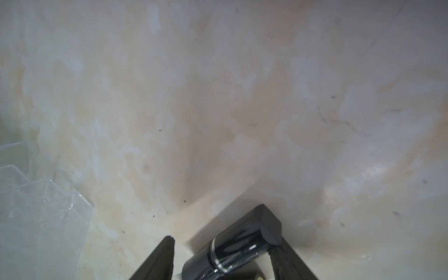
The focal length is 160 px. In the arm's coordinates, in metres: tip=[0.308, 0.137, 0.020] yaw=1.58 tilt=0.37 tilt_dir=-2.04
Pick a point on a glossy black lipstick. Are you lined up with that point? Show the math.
Glossy black lipstick: at (244, 232)
Going straight down, the gripper lands at: (222, 239)
Offset right in the picture ≈ 0.014 m
Offset up in the picture ≈ 0.014 m
Picture right, in the arm's axes = (cos(yaw), sin(yaw)) = (cos(1.58), sin(1.58)) = (-0.009, 1.000)
Picture up, in the arm's axes = (-sin(yaw), cos(yaw)) = (-1.000, -0.009)
Move = offset right × picture right + offset up × picture up = 0.014 × (-0.009, 1.000) + 0.014 × (-1.000, -0.009) = (-0.014, 0.014) m
New position = tip + move = (0.308, 0.137) + (-0.014, 0.014) = (0.294, 0.151) m
Distance to move = √((-0.014)² + 0.014²) = 0.01980 m
Lined up (within 0.02 m)? 0.01980 < 0.02, so yes
